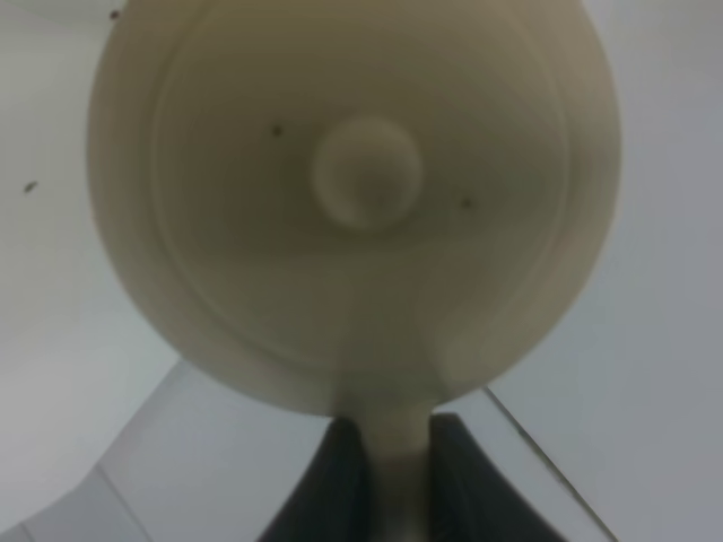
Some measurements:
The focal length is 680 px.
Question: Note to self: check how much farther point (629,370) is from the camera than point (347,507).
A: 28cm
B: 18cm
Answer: A

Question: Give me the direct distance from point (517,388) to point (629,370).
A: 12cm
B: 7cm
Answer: B

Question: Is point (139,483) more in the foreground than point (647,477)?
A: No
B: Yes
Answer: A

